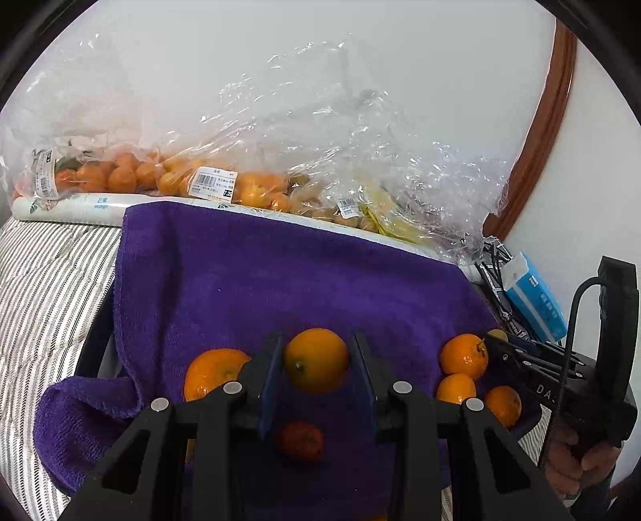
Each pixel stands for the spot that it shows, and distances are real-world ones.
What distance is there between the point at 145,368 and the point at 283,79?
30.8 cm

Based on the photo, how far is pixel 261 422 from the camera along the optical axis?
0.065 m

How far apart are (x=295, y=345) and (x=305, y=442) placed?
0.048 metres

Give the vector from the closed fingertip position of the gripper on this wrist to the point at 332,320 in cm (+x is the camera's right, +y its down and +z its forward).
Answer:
(1.2, -0.2, 5.4)

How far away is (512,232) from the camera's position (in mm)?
490

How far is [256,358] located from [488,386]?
20.7 cm

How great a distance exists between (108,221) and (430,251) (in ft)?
1.163

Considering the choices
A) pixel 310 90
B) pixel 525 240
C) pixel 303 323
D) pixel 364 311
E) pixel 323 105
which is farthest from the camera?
pixel 525 240

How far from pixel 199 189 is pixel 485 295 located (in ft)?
1.403

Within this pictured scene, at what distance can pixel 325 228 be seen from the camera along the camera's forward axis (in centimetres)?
22.5

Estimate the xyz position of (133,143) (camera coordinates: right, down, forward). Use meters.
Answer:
(-0.243, -0.179, 0.221)

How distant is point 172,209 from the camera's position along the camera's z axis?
16.6cm

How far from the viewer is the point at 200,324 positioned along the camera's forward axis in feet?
0.467

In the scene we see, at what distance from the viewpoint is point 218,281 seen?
173 millimetres

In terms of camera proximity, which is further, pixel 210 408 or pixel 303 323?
pixel 303 323

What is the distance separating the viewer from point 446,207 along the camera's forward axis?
290mm

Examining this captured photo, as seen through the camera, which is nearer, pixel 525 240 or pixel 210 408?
pixel 210 408

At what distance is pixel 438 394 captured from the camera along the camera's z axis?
151mm

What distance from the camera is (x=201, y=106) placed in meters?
0.220

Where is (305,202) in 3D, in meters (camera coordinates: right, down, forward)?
(-0.013, -0.084, 0.267)

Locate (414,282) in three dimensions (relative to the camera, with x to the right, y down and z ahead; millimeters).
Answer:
(106, 5, 251)

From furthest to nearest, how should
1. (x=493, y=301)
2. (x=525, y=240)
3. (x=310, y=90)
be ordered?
1. (x=525, y=240)
2. (x=493, y=301)
3. (x=310, y=90)

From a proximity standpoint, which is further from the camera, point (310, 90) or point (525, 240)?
point (525, 240)

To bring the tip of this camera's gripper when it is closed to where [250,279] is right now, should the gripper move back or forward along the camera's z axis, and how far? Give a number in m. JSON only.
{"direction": "forward", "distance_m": 0.055}

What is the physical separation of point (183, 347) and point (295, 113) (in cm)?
28.1

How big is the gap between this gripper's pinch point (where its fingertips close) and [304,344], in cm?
2.3

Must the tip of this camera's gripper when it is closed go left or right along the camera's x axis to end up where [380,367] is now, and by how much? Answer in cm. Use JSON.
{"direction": "right", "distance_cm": 2.5}
